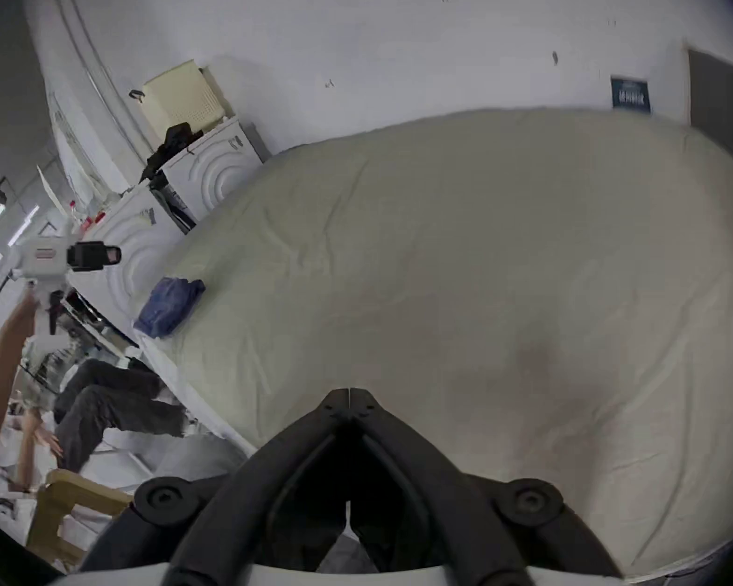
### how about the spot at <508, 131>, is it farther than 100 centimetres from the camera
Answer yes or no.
no

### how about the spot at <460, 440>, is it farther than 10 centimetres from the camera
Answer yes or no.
yes

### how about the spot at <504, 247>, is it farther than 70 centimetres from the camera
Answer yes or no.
no

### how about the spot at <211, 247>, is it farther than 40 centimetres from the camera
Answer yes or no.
yes

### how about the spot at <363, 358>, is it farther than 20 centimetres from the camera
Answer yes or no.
yes

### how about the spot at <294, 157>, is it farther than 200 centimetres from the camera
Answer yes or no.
no

